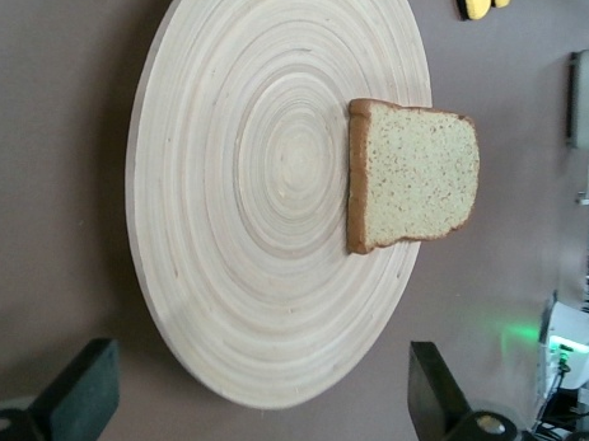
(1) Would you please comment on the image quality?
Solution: The image is reasonably clear but slightly soft, with fairly even lighting.
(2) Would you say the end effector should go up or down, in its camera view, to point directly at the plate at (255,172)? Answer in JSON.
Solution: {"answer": "up"}
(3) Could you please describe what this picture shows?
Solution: A slice of bread rests partly over the edge of a round, pale wooden plate on a brownish-grey surface, with dark gripper fingers at the bottom and some equipment with a green glow at the right.
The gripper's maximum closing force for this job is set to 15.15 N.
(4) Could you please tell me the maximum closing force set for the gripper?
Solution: 15.15 N
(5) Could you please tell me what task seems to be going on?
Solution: Possibly picking up or placing bread.
